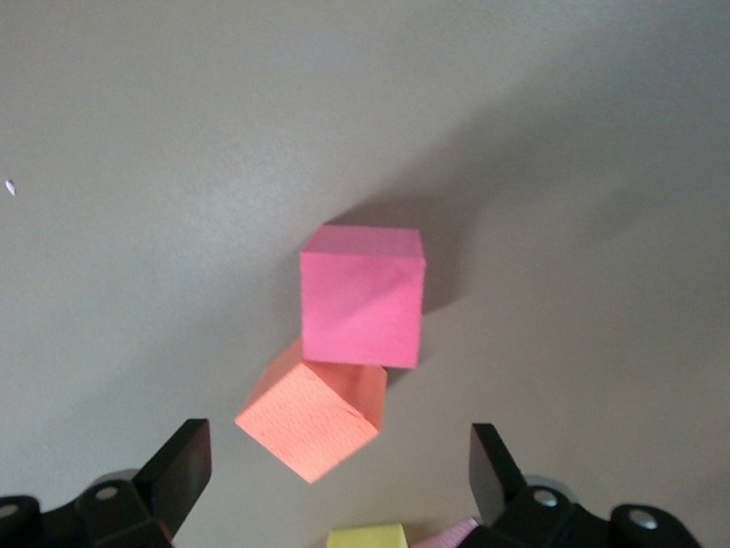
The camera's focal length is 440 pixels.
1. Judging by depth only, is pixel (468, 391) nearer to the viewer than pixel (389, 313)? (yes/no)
No
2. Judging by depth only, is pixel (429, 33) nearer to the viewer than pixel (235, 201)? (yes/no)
Yes
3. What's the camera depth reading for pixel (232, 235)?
27 cm
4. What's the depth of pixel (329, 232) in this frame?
25 cm
